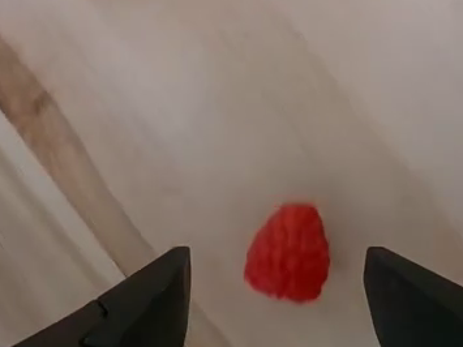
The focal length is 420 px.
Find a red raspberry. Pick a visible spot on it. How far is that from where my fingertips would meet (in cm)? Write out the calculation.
Where the fingertips would meet: at (287, 269), depth ~ 11.0 cm
Red raspberry: at (287, 265), depth ~ 11.7 cm
Ahead = object depth - fingertip depth = 11.7 - 11.0 = 0.7 cm
Right of the fingertips ~ 0.1 cm
Down from the fingertips ~ 0.0 cm
Distance = sqrt(ahead**2 + right**2 + down**2) = sqrt(0.7**2 + 0.1**2 + 0.0**2) = 0.7 cm
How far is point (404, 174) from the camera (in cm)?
13.0
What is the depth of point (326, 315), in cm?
12.9
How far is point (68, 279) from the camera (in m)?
0.133
